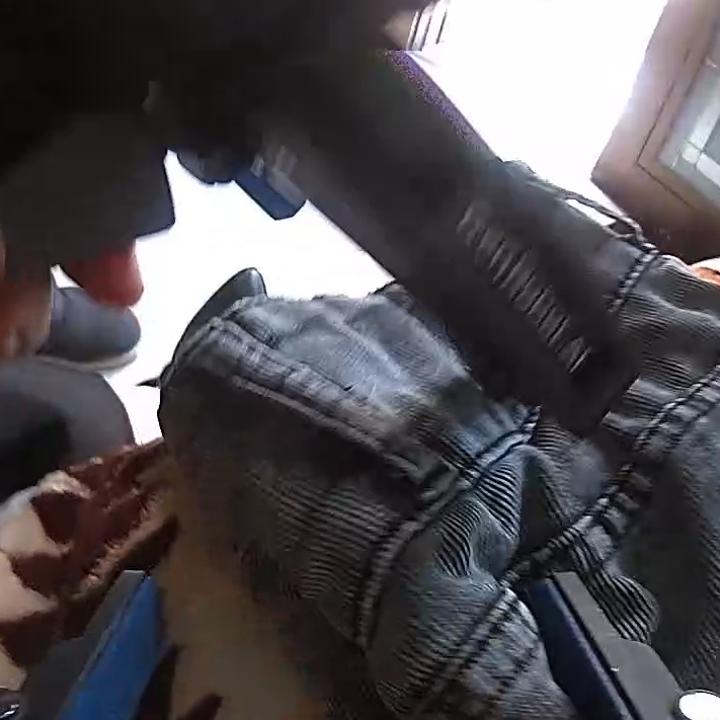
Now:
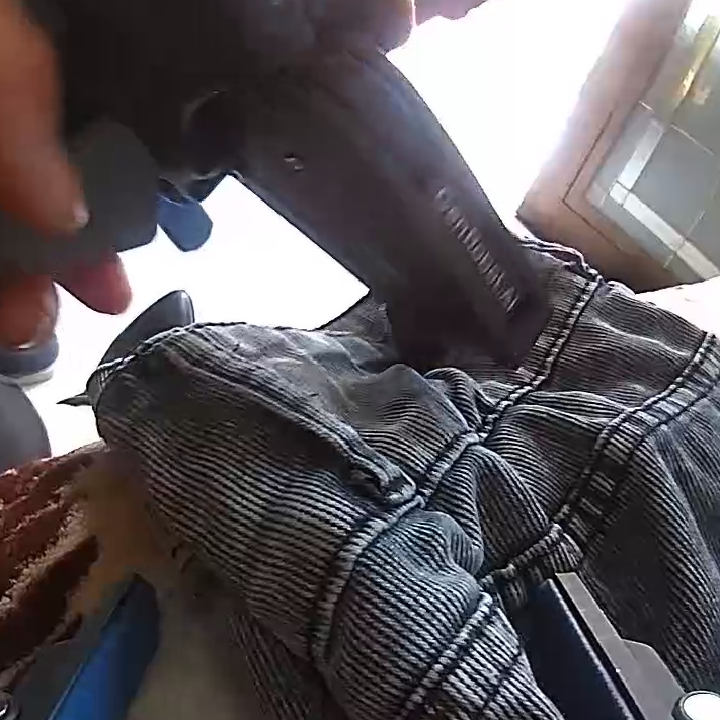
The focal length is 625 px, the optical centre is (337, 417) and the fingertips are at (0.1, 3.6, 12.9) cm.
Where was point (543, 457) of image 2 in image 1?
[584, 450]
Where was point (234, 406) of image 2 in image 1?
[272, 410]
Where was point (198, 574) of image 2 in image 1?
[261, 557]
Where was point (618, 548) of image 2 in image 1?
[651, 538]
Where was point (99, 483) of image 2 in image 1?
[176, 470]
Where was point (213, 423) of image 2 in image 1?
[255, 425]
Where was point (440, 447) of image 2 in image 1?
[485, 433]
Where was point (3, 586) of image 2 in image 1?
[90, 566]
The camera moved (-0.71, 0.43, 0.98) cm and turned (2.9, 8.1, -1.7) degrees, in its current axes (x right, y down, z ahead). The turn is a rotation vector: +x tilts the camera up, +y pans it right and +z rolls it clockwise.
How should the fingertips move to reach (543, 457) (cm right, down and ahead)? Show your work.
In image 1: (584, 450)
Lens distortion: too large to triangulate
Depth ≈ 12.3 cm
Right of the camera = (x - centre x) × depth / focal length = (543 - 337) × 12.3 / 625 = 4.1 cm
Down from the camera = (y - centre y) × depth / focal length = (457 - 417) × 12.3 / 625 = 0.8 cm
From the fingertips = (right, down, depth) - fingertips = (4.1, 0.8, 12.3) - (0.1, 3.6, 12.9) = (4.0, -2.8, -0.6) cm
Between the fingers? no
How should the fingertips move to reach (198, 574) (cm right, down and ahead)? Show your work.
In image 1: (261, 557)
Lens distortion: too large to triangulate
Depth ≈ 12.4 cm
Right of the camera ≈ -2.9 cm
Down from the camera ≈ 3.2 cm
From the fingertips = (right, down, depth) - fingertips = (-2.9, 3.2, 12.4) - (0.1, 3.6, 12.9) = (-3.0, -0.4, -0.5) cm
Between the fingers? maybe
